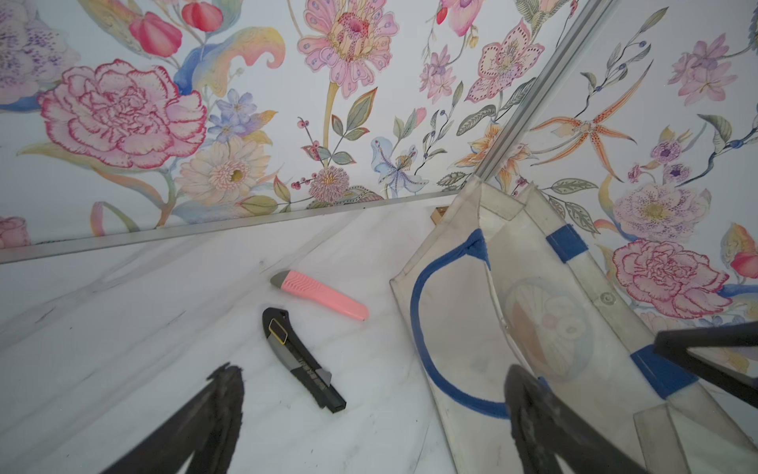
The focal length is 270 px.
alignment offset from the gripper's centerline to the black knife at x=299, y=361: 97 millimetres to the left; 205 millimetres down
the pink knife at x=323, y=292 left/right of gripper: left
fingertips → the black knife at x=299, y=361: 284 millimetres
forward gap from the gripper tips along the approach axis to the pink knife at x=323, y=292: 269 millimetres
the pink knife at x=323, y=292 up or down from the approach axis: down
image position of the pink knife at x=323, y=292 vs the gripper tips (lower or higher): higher
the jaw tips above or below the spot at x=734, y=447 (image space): above
